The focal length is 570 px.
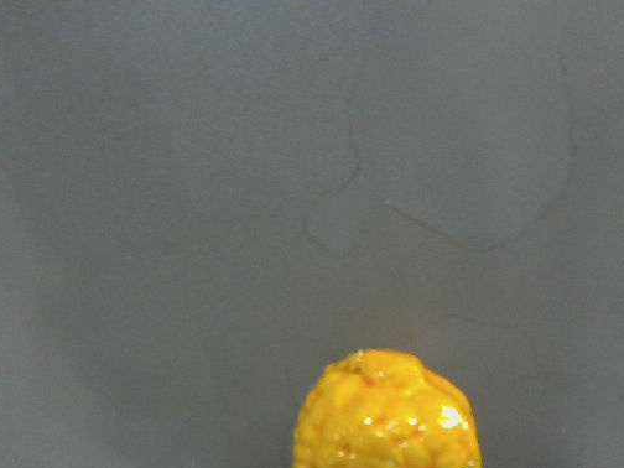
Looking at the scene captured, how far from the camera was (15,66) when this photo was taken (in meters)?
0.162

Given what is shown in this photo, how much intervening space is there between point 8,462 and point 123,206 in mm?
86

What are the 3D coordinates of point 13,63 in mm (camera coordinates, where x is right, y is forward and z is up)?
(-84, 162, 48)

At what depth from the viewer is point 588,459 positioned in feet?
0.548

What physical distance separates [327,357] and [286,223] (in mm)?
41

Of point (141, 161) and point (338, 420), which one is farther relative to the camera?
point (141, 161)

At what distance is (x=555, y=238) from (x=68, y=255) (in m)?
0.140

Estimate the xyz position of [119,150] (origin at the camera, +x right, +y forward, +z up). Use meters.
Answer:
(-0.055, 0.163, 0.024)

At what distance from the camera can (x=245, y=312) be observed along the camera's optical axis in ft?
0.548

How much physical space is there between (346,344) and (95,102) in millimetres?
99

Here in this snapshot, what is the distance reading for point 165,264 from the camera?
167 mm

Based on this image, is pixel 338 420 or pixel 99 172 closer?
pixel 338 420

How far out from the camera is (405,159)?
6.30 inches

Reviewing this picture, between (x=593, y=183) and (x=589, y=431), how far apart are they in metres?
0.073

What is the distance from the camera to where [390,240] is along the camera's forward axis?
6.41 inches

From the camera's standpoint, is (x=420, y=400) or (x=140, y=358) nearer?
(x=420, y=400)

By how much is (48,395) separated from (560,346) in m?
0.151

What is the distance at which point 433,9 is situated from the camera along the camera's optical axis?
15.5cm

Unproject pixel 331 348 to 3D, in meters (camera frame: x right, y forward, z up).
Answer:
(0.006, 0.167, -0.033)

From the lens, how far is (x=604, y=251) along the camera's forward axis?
0.161 m

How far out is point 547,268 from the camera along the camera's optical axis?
0.162 m
